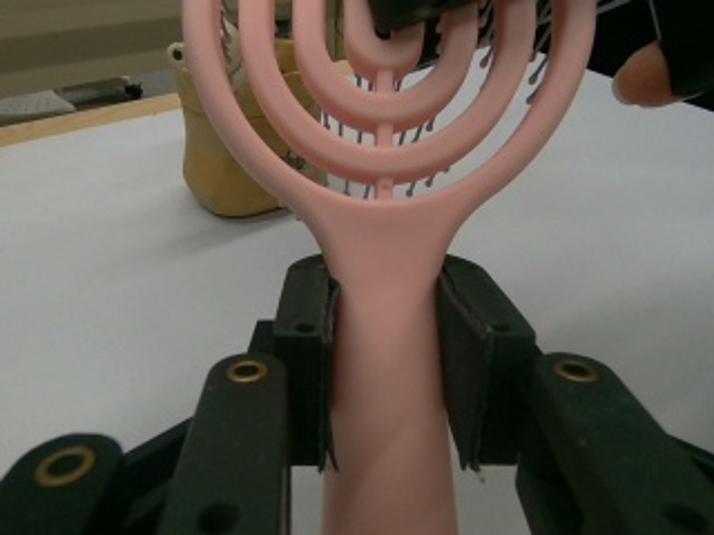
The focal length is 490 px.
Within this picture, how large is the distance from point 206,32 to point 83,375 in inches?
6.34

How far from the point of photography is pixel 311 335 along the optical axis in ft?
0.238

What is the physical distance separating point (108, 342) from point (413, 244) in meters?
0.170

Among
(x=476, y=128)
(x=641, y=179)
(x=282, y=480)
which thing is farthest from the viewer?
(x=641, y=179)

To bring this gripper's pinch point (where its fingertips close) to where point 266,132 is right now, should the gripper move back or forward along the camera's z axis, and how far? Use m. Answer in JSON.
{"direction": "forward", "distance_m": 0.135}

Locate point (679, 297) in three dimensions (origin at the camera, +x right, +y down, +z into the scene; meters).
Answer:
(0.153, 0.014, 0.238)

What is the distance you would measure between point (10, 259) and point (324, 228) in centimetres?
23.5

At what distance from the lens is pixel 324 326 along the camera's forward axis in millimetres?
77

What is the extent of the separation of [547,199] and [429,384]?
245mm

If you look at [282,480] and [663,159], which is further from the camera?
[663,159]

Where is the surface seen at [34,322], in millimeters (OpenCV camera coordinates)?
(-145, 25, 209)

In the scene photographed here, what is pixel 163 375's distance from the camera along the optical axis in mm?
191

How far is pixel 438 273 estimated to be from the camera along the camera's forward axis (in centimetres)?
8.9

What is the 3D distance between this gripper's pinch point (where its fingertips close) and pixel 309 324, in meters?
0.040

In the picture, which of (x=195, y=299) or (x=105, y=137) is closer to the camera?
(x=195, y=299)

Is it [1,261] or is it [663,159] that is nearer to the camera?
[1,261]

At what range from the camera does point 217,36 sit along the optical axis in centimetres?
8.3

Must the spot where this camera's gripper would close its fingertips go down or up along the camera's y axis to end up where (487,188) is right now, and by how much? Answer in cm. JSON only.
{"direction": "up", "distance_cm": 2.1}

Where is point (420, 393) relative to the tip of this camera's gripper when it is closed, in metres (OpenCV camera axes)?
(0.008, 0.015, -0.027)

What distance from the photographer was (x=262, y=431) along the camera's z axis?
0.059 m

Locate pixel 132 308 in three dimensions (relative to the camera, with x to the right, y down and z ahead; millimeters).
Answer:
(-104, 19, 218)

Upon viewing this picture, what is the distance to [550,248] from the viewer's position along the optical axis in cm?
26.4

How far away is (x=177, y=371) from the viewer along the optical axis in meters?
0.192

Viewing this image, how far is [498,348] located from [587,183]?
282 millimetres

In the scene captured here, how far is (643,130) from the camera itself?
0.380 meters

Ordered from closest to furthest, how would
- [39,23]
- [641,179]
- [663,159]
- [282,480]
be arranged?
[282,480], [641,179], [663,159], [39,23]

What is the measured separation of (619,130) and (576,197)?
11.8 centimetres
